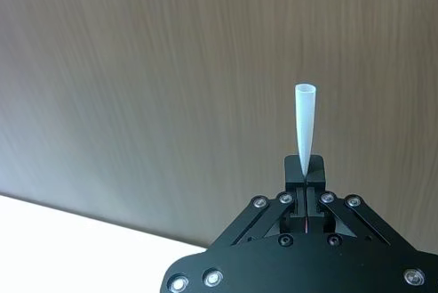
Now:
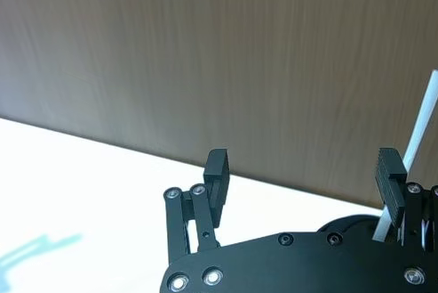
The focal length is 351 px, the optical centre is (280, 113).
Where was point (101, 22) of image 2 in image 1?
[59, 117]
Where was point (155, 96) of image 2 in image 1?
[119, 179]
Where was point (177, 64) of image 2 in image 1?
[133, 154]
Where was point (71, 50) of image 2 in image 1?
[37, 138]
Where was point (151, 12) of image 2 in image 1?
[101, 111]
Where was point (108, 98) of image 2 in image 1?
[78, 179]
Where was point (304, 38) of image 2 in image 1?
[245, 138]
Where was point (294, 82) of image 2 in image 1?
[243, 174]
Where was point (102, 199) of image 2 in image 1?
[75, 283]
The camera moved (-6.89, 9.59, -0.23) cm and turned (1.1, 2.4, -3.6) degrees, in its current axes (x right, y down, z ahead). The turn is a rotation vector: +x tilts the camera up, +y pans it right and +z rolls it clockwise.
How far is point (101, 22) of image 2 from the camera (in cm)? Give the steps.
Match in image 1: (59, 117)
Lens distortion: small
With the camera's turn undone = (59, 117) rotated by (-1.1, -2.4, 3.6) degrees = (38, 109)
Shift in y = 109 - 22 = 87 px
Pixels from centre = 109 - 113 = -4 px
Depth = (focal length * move down - pixels from centre * move ahead) / shift = (351 * 9.59 - (-4) * (-0.23)) / 87 = (3366.09 - 0.92) / 87 = 3365.17 / 87 = 38.7 cm
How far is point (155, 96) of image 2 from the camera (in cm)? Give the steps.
Match in image 1: (119, 179)
Lens distortion: small
With the camera's turn undone = (119, 179) rotated by (-1.1, -2.4, 3.6) degrees = (96, 176)
Shift in y = 176 - 96 = 80 px
Pixels from centre = 176 - 113 = 63 px
Depth = (focal length * move down - pixels from centre * move ahead) / shift = (351 * 9.59 - 63 * (-0.23)) / 80 = (3366.09 - (-14.49)) / 80 = 3380.58 / 80 = 42.3 cm
